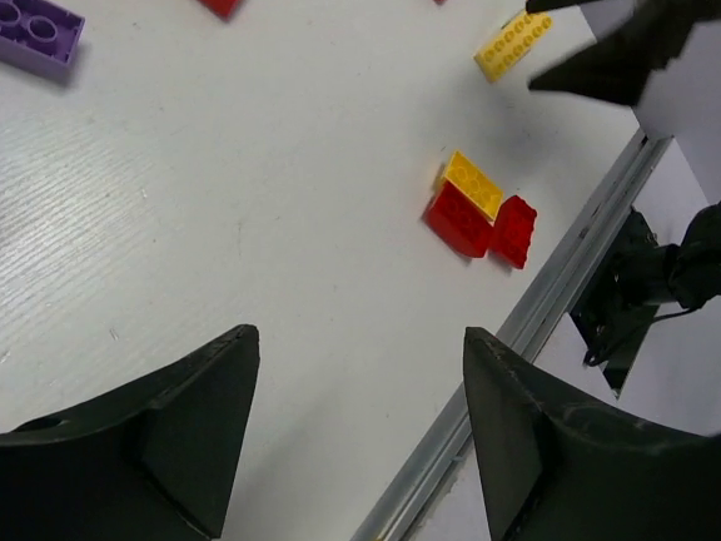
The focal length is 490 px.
Which statement about distance from the camera is true: the purple lego located at column 30, row 33 is nearer or the red lego located at column 453, row 217 is nearer?
The purple lego is nearer
Which object has less sideways clearance from the picture's right border, the purple lego located at column 30, row 33 or the red lego located at column 453, row 217?
The red lego
If the camera image is displayed rotated a half-turn, which side, right or left, would the purple lego located at column 30, row 33 be on relative to the red lego located at column 453, row 217?
Right
